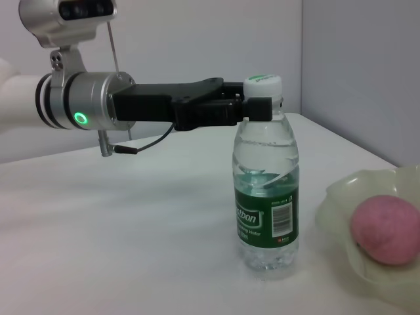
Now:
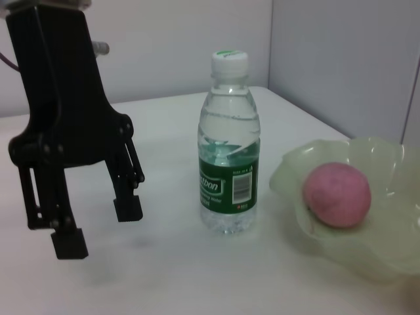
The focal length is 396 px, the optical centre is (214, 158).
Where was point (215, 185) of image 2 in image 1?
[253, 217]
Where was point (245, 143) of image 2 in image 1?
[283, 171]
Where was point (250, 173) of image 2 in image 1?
[290, 203]
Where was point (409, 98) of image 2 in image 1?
out of view
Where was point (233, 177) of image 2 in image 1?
[272, 208]
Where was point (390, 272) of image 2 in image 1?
out of view
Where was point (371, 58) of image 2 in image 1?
[414, 80]
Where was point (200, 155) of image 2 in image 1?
[236, 185]
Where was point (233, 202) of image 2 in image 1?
[274, 235]
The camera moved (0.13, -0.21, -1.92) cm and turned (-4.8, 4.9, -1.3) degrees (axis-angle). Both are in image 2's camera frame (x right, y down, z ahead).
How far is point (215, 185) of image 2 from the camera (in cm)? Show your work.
Same point in image 1: (253, 217)
Lens distortion: small
Corrected for the turn = (253, 217) rotated by (4.8, -4.9, 1.3) degrees = (218, 184)
Parallax in x = 218 - 215 = 3 px, too small to triangulate
Depth ≈ 37.4 cm
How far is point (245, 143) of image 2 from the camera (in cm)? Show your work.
Same point in image 1: (283, 171)
Lens distortion: small
Corrected for the turn = (283, 171) rotated by (4.8, -4.9, 1.3) degrees = (249, 139)
Parallax in x = 249 - 245 = 4 px, too small to triangulate
Depth ≈ 35.8 cm
